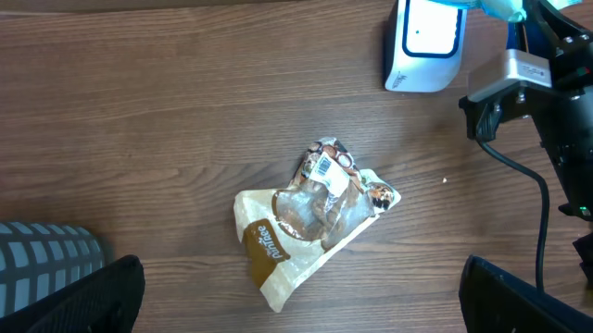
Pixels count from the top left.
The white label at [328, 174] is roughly 3.0 centimeters across.
